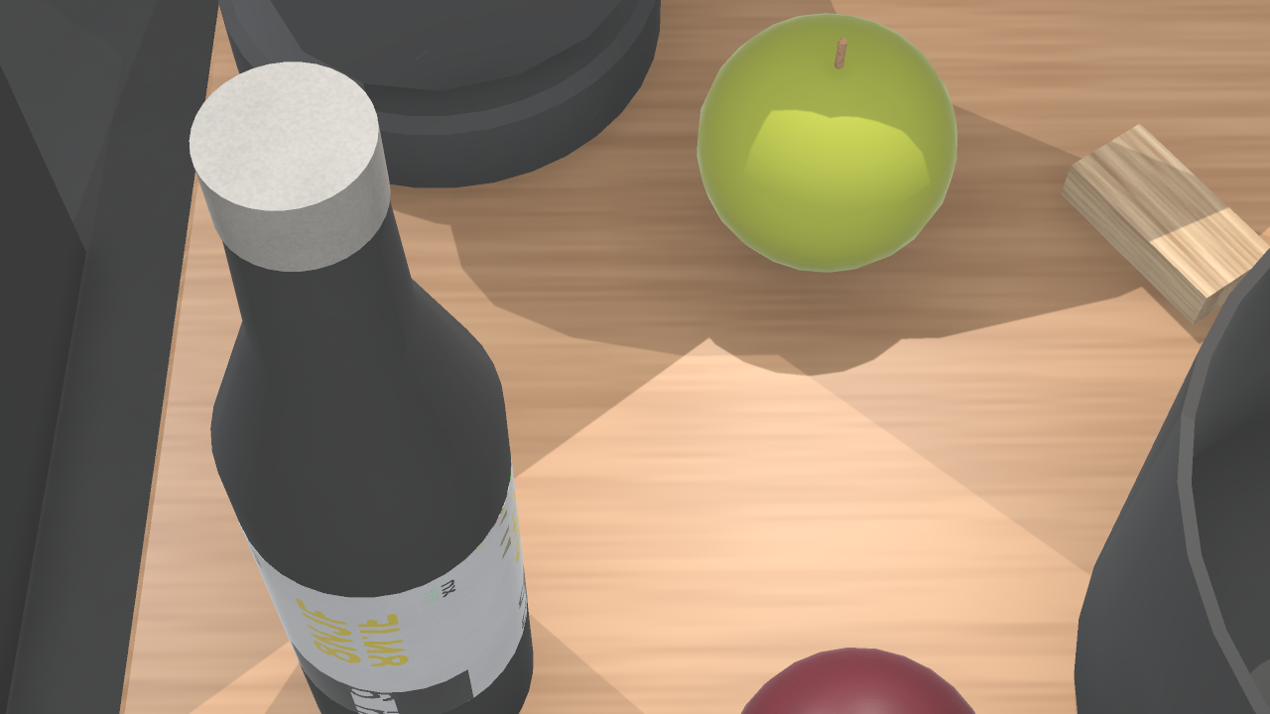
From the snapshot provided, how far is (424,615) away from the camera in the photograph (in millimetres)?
379

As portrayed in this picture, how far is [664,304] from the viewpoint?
540mm

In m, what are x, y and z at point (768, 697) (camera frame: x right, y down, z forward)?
(0.032, 0.081, 0.421)

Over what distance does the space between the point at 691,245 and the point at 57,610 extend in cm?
90.5

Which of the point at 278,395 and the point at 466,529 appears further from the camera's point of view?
the point at 466,529

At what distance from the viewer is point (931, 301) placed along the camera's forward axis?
0.541 meters

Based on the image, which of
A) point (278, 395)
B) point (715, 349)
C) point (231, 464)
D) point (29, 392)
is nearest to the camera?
point (278, 395)

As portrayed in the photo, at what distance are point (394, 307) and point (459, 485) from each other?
0.050m

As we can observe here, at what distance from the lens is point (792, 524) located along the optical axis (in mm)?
502

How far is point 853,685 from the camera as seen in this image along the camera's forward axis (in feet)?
1.348

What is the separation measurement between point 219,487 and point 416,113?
0.412ft

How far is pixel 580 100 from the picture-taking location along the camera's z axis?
1.792 ft

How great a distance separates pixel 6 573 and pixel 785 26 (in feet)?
3.084

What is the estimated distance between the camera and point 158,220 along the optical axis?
4.884ft

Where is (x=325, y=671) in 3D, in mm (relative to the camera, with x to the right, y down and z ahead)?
(-72, 74, 413)

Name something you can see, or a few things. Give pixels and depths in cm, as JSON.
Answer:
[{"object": "block", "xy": [1164, 221], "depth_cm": 53.8}]

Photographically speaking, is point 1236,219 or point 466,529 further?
point 1236,219

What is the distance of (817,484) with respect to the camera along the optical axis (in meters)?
0.508
